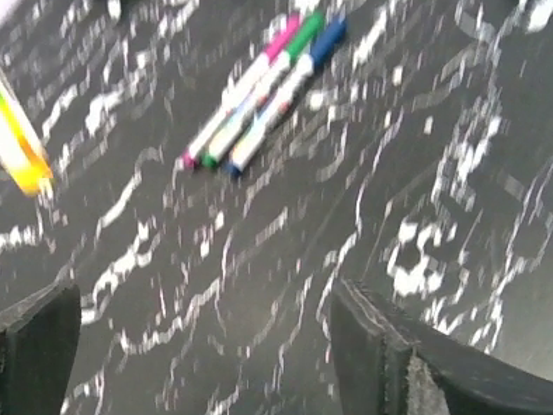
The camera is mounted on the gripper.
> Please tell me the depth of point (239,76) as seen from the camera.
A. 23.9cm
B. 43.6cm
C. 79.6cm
B
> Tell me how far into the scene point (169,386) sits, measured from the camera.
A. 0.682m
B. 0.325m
B
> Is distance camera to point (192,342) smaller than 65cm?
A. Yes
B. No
A
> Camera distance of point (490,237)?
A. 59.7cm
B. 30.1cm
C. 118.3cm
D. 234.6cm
B
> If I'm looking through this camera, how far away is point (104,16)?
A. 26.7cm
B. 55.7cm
B
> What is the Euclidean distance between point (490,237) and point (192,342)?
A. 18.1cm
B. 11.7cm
A
